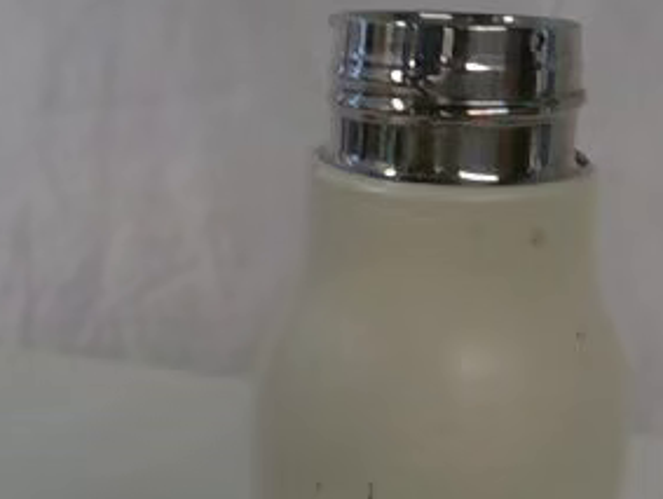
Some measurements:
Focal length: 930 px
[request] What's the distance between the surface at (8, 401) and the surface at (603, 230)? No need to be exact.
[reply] 36 centimetres
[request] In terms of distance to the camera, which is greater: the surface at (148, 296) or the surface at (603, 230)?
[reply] the surface at (148, 296)
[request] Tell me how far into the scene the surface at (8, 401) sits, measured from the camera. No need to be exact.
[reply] 53 centimetres
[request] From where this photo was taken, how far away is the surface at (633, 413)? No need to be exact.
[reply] 55 centimetres
